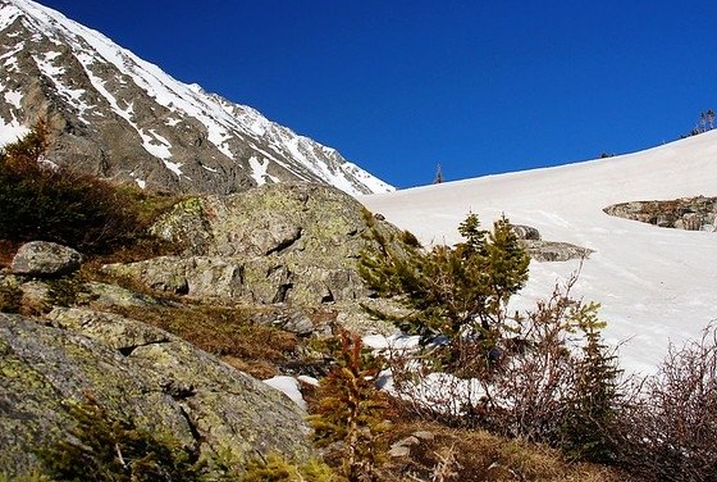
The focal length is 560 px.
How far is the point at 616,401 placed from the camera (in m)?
5.47

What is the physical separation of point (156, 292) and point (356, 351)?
778cm

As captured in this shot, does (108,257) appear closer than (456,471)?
No

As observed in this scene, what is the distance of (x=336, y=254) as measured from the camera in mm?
11977

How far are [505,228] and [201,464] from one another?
538 centimetres

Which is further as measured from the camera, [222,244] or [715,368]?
[222,244]

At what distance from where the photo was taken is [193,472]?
3470 mm

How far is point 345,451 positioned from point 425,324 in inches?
185

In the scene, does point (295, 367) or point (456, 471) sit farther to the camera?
point (295, 367)

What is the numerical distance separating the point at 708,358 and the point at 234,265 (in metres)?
8.02

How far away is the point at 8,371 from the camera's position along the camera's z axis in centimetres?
341

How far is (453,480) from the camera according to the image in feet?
14.5

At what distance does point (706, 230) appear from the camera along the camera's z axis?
19144 mm

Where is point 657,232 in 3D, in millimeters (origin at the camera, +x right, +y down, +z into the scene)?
(10307, -295, 18760)

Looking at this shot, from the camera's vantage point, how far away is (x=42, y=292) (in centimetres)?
677

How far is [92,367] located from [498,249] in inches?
203

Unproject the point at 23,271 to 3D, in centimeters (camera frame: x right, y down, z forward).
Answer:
(-448, 39, 768)

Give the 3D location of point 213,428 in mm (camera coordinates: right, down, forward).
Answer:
(-1030, 1331, 4112)

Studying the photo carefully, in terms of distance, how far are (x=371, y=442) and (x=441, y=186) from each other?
1149 inches

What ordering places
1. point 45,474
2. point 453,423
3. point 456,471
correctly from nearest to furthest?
1. point 45,474
2. point 456,471
3. point 453,423

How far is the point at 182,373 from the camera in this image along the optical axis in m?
4.66

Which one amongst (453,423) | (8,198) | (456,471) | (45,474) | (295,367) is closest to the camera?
(45,474)

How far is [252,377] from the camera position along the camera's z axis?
18.7ft
